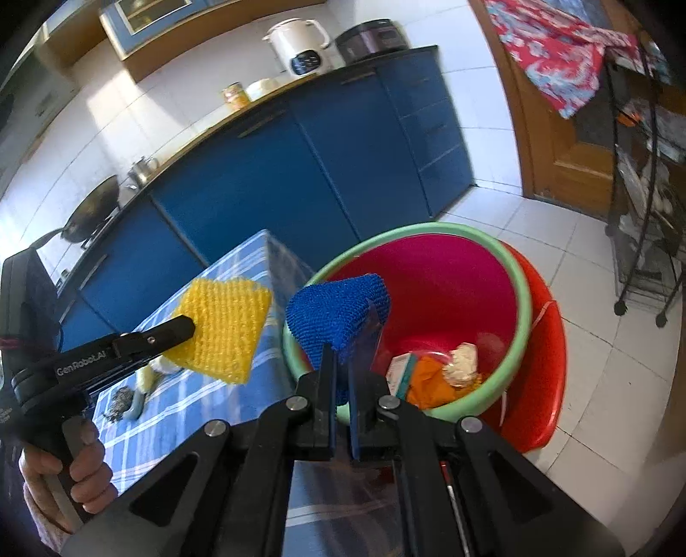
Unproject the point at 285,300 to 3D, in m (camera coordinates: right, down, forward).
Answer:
(-0.074, 0.023, 0.347)

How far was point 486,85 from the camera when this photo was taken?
739 millimetres

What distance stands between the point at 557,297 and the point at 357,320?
85.9 centimetres

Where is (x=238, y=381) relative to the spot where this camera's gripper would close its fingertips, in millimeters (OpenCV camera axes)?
(-74, 32, 38)

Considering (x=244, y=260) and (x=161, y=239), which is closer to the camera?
(x=244, y=260)

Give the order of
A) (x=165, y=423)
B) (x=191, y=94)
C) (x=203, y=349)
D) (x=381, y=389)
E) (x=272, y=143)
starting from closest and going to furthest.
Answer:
1. (x=381, y=389)
2. (x=203, y=349)
3. (x=165, y=423)
4. (x=272, y=143)
5. (x=191, y=94)

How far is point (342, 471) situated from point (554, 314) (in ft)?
0.82

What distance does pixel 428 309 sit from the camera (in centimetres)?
38.7

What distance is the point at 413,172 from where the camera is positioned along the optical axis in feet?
3.19

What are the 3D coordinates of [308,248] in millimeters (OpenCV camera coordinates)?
(-108, -118, 862)

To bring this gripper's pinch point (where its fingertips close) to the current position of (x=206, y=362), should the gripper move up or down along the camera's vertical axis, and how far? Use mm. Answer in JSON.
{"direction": "down", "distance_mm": 20}

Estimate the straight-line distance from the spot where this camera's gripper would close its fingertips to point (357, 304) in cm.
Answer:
2.7

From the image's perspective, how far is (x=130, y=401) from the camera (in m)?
0.26

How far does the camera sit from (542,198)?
2.982 ft

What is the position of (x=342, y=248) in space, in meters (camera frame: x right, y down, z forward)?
(0.004, -0.127, 0.936)

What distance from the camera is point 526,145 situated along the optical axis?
0.80 m

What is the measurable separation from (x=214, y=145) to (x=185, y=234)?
0.26 m

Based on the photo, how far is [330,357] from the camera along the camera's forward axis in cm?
10.7

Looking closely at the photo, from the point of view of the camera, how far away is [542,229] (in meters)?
0.83

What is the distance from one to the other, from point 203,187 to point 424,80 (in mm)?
957

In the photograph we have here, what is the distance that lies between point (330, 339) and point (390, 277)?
0.836 ft

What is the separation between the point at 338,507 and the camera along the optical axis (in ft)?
0.47

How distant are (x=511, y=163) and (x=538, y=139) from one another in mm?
220

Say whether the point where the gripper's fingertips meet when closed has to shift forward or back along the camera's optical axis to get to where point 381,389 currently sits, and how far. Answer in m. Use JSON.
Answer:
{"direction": "back", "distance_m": 0.041}

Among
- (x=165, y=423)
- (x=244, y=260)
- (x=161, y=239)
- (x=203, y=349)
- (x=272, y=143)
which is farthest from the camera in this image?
(x=272, y=143)

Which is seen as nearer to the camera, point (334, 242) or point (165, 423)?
point (165, 423)

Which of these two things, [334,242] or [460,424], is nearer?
[460,424]
